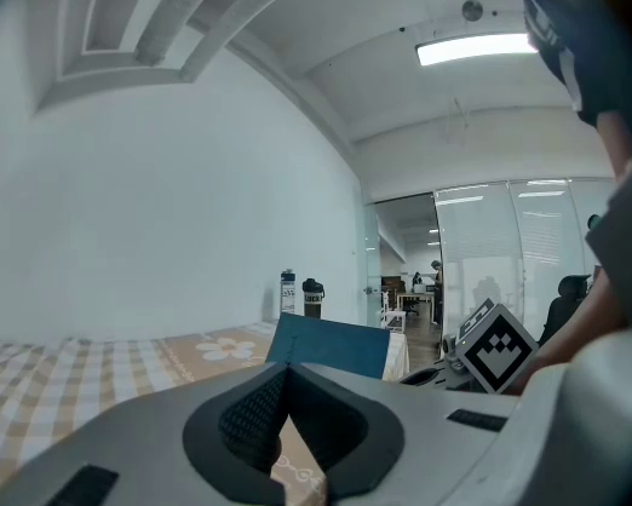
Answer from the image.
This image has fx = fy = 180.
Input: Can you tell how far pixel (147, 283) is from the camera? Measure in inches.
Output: 16.5 inches
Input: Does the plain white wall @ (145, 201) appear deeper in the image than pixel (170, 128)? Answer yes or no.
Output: No
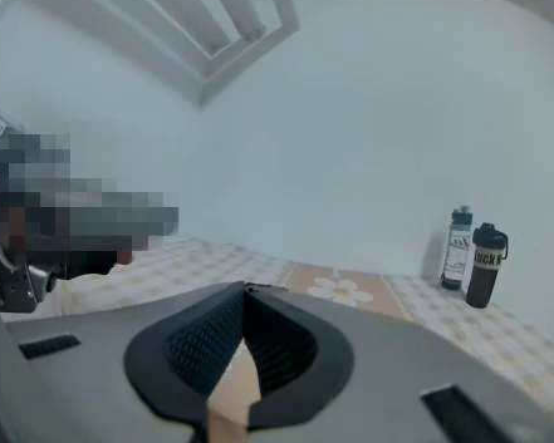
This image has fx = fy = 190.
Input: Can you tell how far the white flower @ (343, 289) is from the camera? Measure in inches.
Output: 21.0 inches
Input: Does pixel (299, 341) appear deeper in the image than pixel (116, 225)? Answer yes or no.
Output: No
